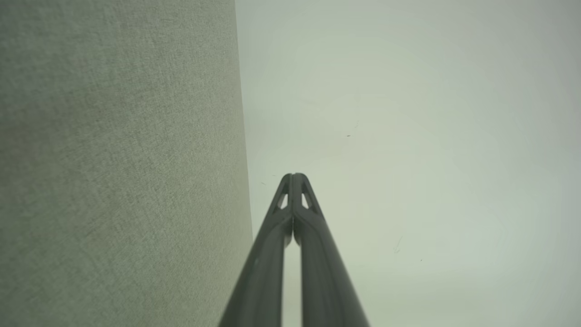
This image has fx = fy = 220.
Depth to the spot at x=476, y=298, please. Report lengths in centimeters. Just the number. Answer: 79.3
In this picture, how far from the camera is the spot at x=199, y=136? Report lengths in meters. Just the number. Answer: 0.206
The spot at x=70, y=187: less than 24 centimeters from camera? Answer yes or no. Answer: yes
